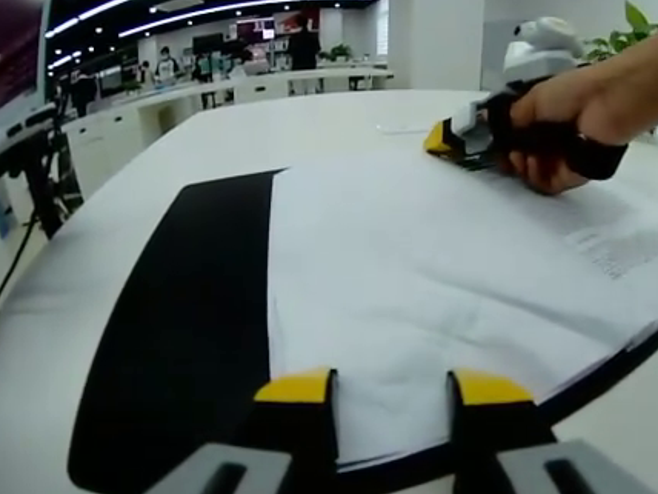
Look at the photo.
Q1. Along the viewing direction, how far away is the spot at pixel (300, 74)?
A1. 229.4 centimetres.

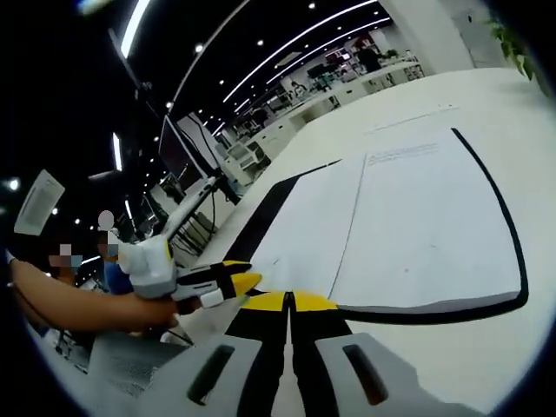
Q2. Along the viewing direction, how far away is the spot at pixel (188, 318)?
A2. 29.1 centimetres.

